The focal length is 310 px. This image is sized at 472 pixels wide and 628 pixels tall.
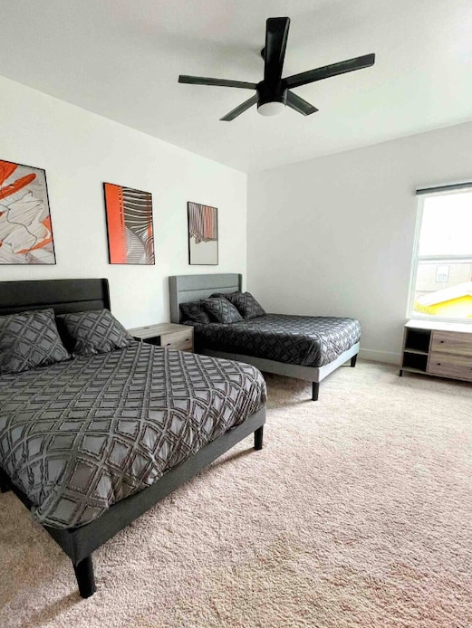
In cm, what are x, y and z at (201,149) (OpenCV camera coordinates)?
(-47, -210, 415)

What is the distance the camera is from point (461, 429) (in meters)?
2.59

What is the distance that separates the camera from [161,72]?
2.50m

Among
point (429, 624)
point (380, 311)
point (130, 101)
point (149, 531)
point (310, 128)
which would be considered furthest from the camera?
point (380, 311)

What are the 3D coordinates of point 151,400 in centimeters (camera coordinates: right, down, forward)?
(-44, 46, 157)

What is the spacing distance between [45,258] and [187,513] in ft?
8.06

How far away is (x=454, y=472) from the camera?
2.02 metres

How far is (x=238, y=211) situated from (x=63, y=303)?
10.7 ft

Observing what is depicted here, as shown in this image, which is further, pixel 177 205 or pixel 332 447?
pixel 177 205

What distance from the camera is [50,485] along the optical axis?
1.06 meters

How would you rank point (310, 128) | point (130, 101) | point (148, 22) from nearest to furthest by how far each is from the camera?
point (148, 22) < point (130, 101) < point (310, 128)

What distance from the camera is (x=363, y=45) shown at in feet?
7.77

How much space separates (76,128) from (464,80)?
340 centimetres

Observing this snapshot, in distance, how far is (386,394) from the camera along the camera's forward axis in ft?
10.7

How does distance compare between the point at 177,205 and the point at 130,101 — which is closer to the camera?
the point at 130,101

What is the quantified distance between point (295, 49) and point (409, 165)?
2.38 meters

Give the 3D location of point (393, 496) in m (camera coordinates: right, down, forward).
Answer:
(0.90, 1.06, 1.80)

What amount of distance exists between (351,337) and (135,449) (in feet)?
10.4

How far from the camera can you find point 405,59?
2545mm

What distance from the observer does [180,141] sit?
12.6 ft

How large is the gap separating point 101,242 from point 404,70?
299 centimetres

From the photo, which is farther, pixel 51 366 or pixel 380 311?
pixel 380 311

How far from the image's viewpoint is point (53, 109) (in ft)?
9.14
